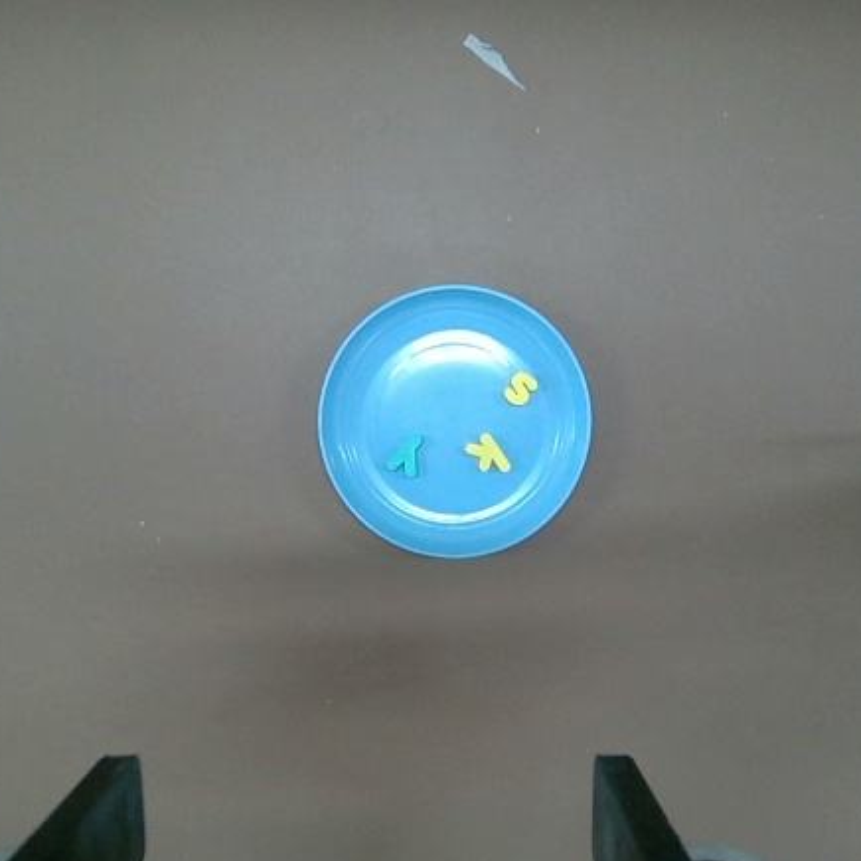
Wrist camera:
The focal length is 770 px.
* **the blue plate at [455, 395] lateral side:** right
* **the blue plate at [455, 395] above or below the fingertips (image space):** above
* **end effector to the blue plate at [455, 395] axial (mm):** 414
